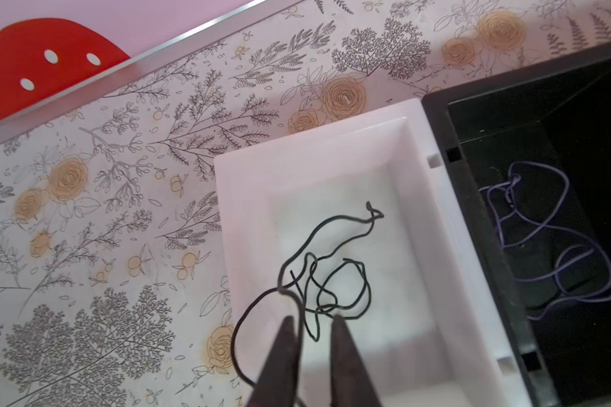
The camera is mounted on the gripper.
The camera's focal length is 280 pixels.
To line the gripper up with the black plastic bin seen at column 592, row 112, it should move seventeen centimetres right and four centimetres up.
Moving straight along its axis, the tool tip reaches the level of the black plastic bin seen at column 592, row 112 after ten centimetres.
